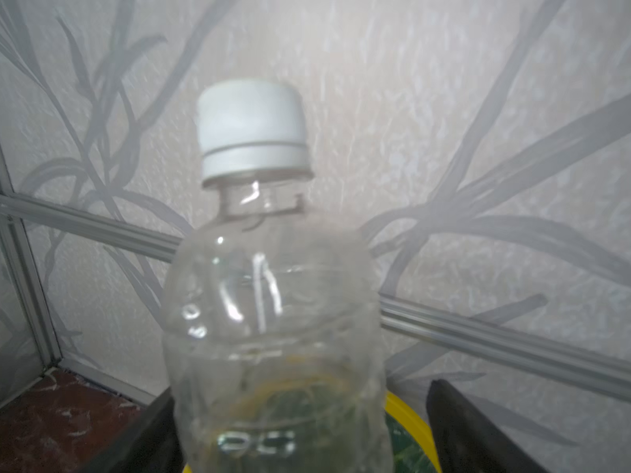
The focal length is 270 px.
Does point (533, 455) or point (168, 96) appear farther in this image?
point (533, 455)

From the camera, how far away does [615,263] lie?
0.304 metres

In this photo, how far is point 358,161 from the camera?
0.341 meters

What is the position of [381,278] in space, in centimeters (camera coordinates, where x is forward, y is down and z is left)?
(38.4, 5.7, -9.3)

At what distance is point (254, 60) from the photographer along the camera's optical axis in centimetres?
33.5

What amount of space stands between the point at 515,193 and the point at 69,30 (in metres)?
0.644

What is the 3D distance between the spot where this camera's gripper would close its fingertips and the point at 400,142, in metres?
0.295

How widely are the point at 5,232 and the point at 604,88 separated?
96.1 centimetres

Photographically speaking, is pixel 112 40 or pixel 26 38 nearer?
pixel 112 40

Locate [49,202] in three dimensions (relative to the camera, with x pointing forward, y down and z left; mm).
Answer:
(509, -62, 526)

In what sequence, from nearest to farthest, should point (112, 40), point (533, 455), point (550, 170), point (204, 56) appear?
point (550, 170)
point (204, 56)
point (112, 40)
point (533, 455)

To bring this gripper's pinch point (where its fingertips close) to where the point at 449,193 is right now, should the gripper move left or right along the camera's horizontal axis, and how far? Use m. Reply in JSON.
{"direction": "right", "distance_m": 0.165}

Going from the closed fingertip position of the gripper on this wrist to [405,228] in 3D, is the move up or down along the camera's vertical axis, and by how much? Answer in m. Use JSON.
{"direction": "up", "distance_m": 0.061}

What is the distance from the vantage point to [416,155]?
32.1 centimetres

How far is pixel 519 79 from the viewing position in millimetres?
275

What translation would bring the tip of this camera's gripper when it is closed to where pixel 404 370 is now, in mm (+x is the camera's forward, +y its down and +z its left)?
(330, 148, -143)

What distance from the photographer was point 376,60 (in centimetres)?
30.2

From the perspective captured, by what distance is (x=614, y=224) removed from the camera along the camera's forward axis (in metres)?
0.293

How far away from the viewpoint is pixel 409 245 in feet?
1.175

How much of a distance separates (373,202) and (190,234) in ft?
1.008

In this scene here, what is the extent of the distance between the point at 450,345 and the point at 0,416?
34.26 inches

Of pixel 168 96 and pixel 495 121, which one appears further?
pixel 168 96

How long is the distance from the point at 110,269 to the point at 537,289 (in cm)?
71.3

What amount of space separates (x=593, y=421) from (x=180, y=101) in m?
0.703

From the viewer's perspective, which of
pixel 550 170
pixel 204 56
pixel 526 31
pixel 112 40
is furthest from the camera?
pixel 112 40

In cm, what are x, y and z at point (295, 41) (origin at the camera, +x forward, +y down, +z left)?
(31.6, -21.6, 2.5)

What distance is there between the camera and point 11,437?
1.626ft
